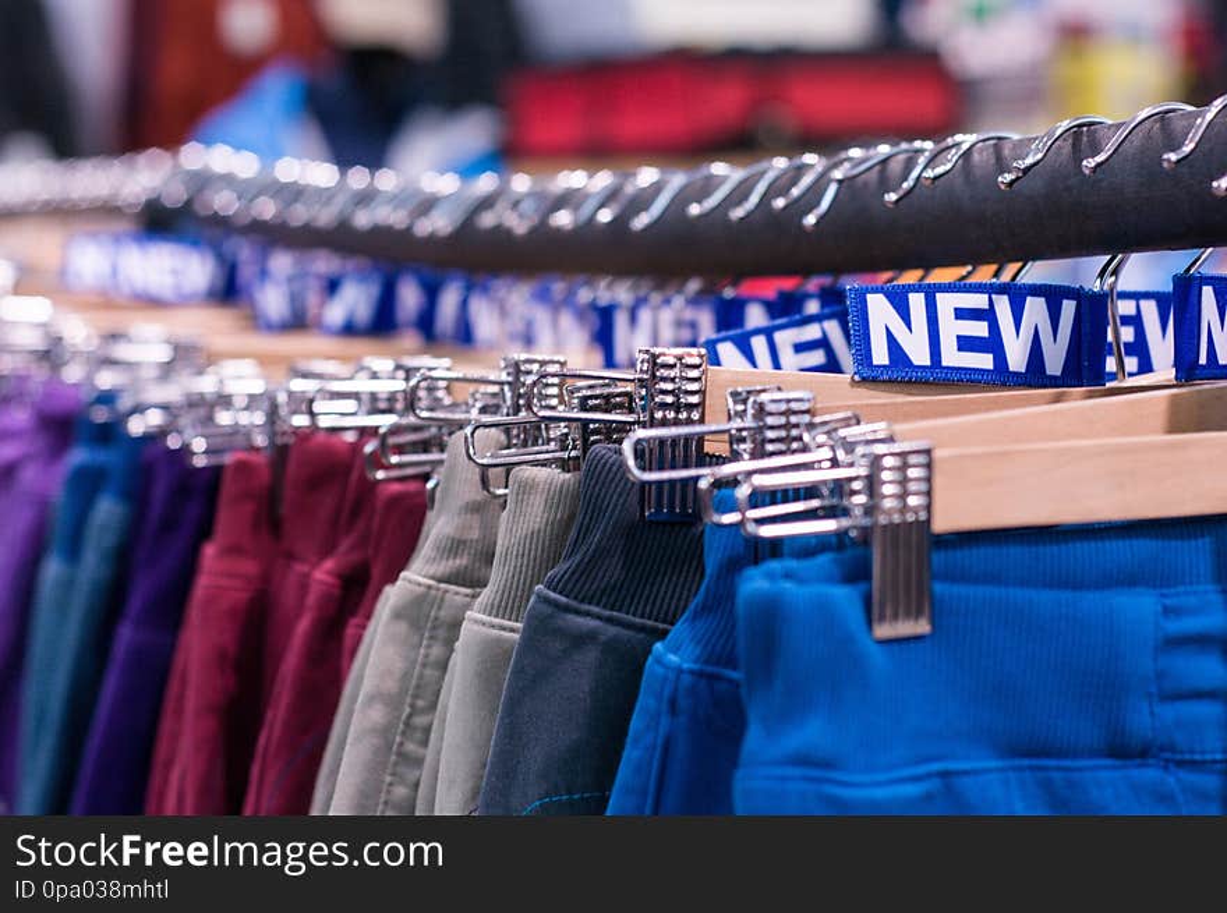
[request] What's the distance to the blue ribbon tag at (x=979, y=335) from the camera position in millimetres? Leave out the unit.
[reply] 801
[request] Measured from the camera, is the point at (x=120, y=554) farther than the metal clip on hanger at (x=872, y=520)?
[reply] yes
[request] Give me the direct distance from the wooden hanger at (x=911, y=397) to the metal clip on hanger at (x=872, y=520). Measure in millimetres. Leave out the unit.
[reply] 88
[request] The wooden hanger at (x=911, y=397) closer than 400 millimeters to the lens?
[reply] no
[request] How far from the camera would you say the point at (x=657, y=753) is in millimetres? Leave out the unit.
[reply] 723
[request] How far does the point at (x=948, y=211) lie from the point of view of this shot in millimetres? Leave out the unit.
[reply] 828
